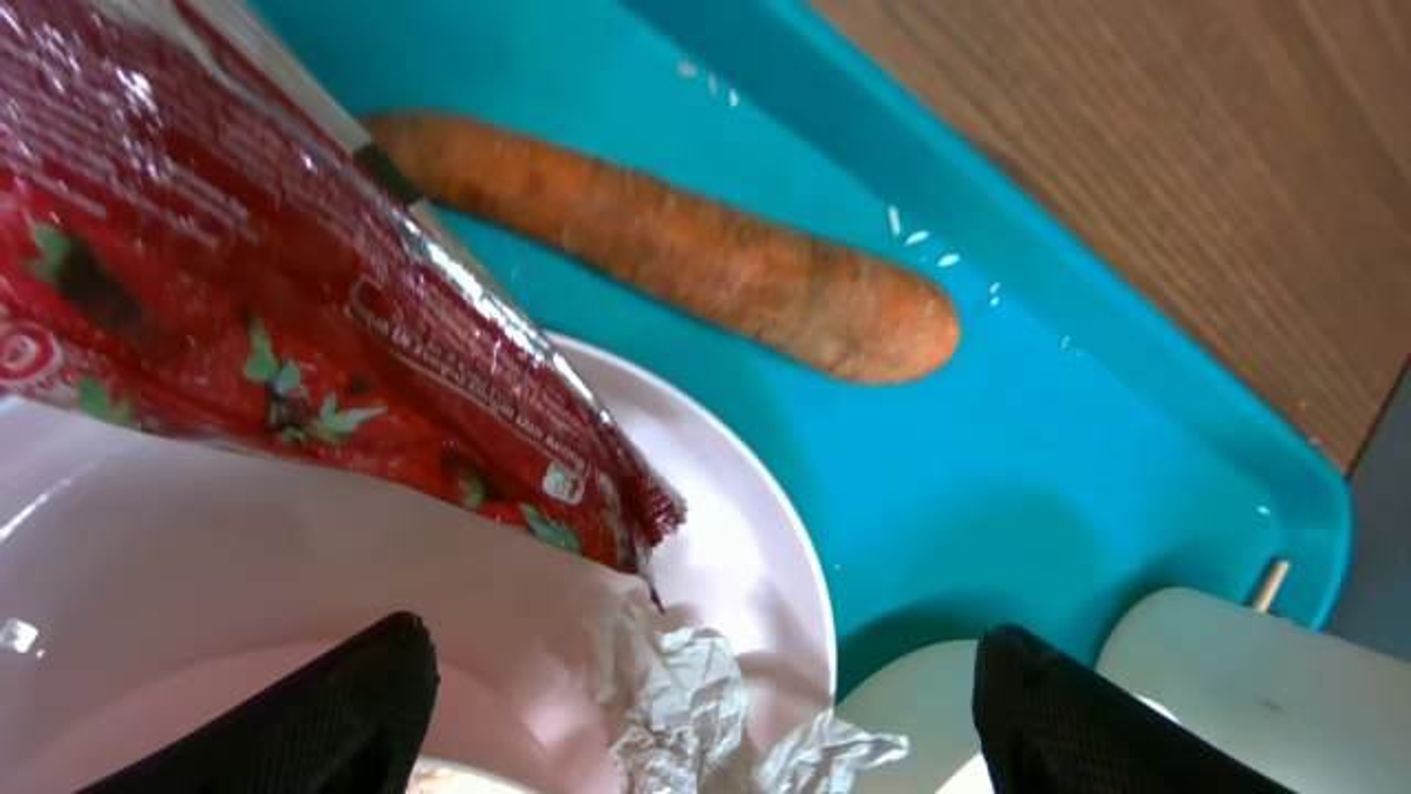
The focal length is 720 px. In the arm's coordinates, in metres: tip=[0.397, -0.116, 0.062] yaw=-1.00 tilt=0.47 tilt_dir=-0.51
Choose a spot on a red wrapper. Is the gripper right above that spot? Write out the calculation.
Red wrapper: pixel (248, 309)
Going straight down, the gripper lands at: (641, 574)
Gap right in the image ≈ -0.050 m
Gap up in the image ≈ 0.045 m
Image right, in the arm's axes = (cos(yaw), sin(yaw)) = (cos(-1.00), sin(-1.00)) = (0.540, -0.841)
Image up, in the arm's axes = (-sin(yaw), cos(yaw)) = (0.841, 0.540)
Move = gap right × image right + gap up × image up = -0.050 × (0.540, -0.841) + 0.045 × (0.841, 0.540) = (0.011, 0.066) m
Target = tip + move = (0.397, -0.116) + (0.011, 0.066) = (0.408, -0.050) m
Distance to move = √(0.011² + 0.066²) = 0.067 m
Lined up (within 0.02 m)? 0.067 ≥ 0.02, so no
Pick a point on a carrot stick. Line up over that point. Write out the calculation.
Carrot stick: pixel (849, 312)
Going straight down, the gripper lands at: (641, 574)
Gap right in the image ≈ 0.047 m
Gap up in the image ≈ 0.040 m
Image right, in the arm's axes = (cos(yaw), sin(yaw)) = (cos(-1.00), sin(-1.00)) = (0.540, -0.841)
Image up, in the arm's axes = (-sin(yaw), cos(yaw)) = (0.841, 0.540)
Move = gap right × image right + gap up × image up = 0.047 × (0.540, -0.841) + 0.040 × (0.841, 0.540) = (0.059, -0.018) m
Target = tip + move = (0.397, -0.116) + (0.059, -0.018) = (0.456, -0.134) m
Distance to move = √(0.059² + (-0.018)²) = 0.062 m
Lined up to begin with (within 0.02 m)? 0.062 ≥ 0.02, so no
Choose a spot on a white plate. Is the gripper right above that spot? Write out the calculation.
White plate: pixel (203, 561)
Going straight down, the gripper lands at: (641, 574)
Gap right in the image ≈ -0.068 m
Gap up in the image ≈ -0.003 m
Image right, in the arm's axes = (cos(yaw), sin(yaw)) = (cos(-1.00), sin(-1.00)) = (0.540, -0.841)
Image up, in the arm's axes = (-sin(yaw), cos(yaw)) = (0.841, 0.540)
Move = gap right × image right + gap up × image up = -0.068 × (0.540, -0.841) + (-0.003) × (0.841, 0.540) = (-0.039, 0.056) m
Target = tip + move = (0.397, -0.116) + (-0.039, 0.056) = (0.358, -0.060) m
Distance to move = √((-0.039)² + 0.056²) = 0.068 m
Lined up (within 0.02 m)? 0.068 ≥ 0.02, so no
